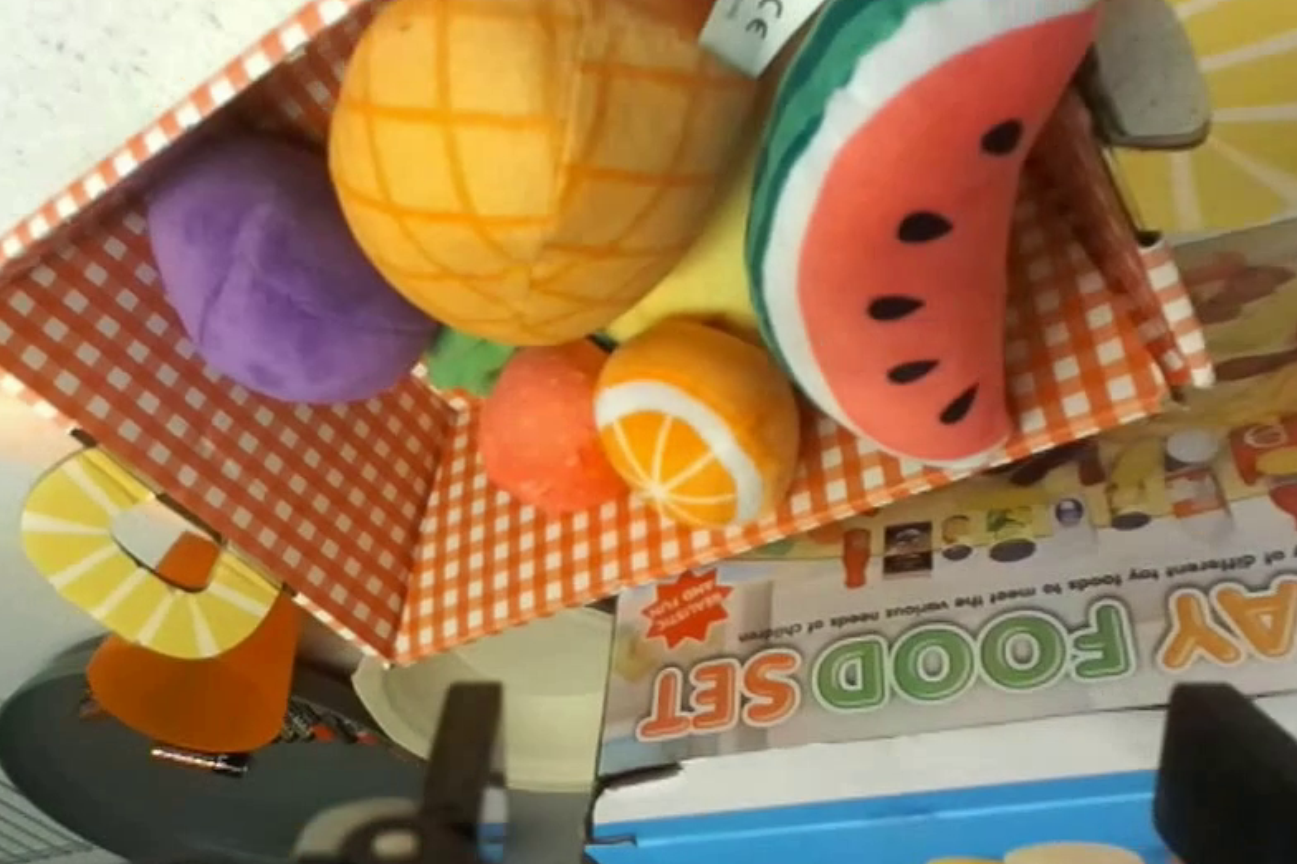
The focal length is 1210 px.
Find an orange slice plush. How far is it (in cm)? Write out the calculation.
Location: (695, 399)
Edge pixels: (597, 389), (794, 462)
Apparent size = sqrt((794 - 597)**2 + (462 - 389)**2) = 210 px
True size ~ 5.4 cm
Distance = focal length * true size / apparent size = 1210 * 5.4 / 210 = 31.1 cm
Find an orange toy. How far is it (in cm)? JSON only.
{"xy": [541, 113], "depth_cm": 22.4}
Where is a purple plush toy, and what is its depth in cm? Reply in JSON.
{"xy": [298, 320], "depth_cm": 31.6}
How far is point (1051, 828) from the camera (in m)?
0.28
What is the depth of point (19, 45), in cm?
35.9
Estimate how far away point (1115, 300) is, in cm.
29.3
